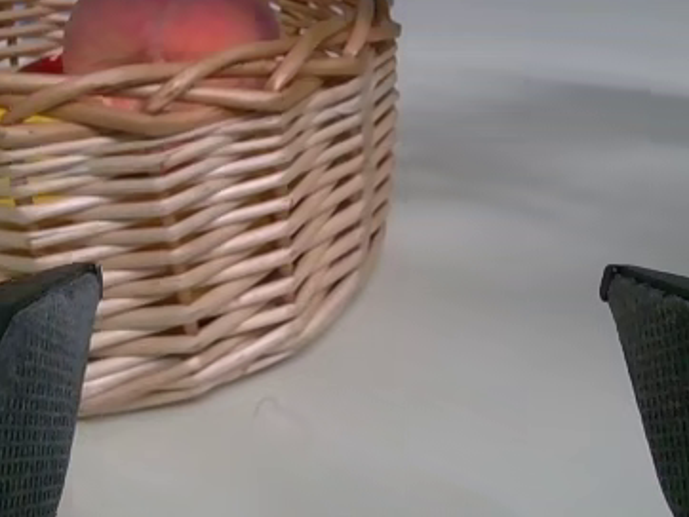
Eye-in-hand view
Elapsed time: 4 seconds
the depth at the point at (155, 371)?
Roughly 20.5 cm from the viewpoint.
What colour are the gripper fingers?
The gripper fingers are dark grey to black.
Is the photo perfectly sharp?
No, it looks somewhat soft and grainy.
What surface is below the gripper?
A plain, pale whitish surface
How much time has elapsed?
4 seconds have elapsed.
